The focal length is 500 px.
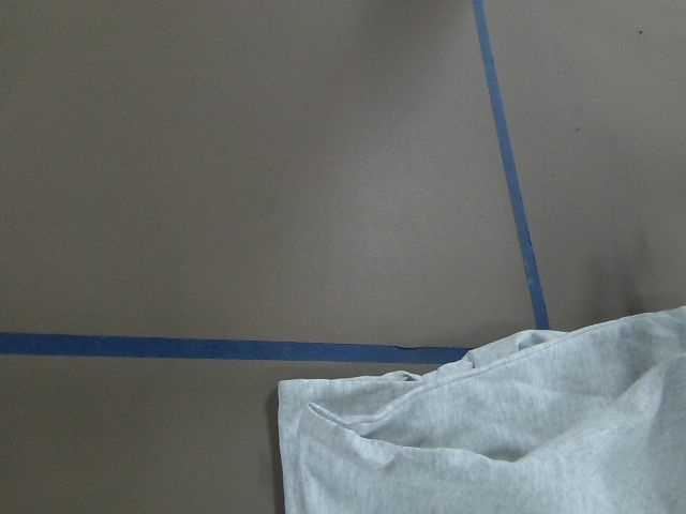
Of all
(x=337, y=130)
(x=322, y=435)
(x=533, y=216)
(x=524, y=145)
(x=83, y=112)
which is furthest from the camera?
(x=524, y=145)

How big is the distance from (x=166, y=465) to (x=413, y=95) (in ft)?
0.923

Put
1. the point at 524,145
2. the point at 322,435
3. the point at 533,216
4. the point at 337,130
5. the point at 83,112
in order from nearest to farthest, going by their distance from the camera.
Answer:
the point at 322,435, the point at 83,112, the point at 337,130, the point at 533,216, the point at 524,145

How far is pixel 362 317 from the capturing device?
282 millimetres

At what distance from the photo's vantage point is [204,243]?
0.270 metres

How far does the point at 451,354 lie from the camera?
290 millimetres

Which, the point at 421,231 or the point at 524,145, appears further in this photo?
the point at 524,145

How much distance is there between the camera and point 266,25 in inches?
13.59

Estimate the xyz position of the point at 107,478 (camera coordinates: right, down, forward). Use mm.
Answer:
(-104, 96, 219)

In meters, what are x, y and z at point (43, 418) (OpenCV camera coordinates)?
(-0.133, 0.070, 0.220)

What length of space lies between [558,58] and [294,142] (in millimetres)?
269

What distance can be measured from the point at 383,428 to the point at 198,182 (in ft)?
0.550

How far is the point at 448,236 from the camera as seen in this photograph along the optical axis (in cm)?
32.0

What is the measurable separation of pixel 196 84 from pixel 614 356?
12.30 inches

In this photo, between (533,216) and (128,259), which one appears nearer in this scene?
(128,259)

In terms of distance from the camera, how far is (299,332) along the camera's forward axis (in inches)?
10.52

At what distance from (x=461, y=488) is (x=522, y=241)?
0.166 metres

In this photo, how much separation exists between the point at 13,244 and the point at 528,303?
29.2 centimetres

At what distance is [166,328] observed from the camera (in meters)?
0.249

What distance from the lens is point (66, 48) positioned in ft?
0.966

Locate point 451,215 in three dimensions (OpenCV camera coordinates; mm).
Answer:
(71, -29, 326)

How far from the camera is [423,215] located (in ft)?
1.046

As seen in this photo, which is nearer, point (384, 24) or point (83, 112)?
point (83, 112)
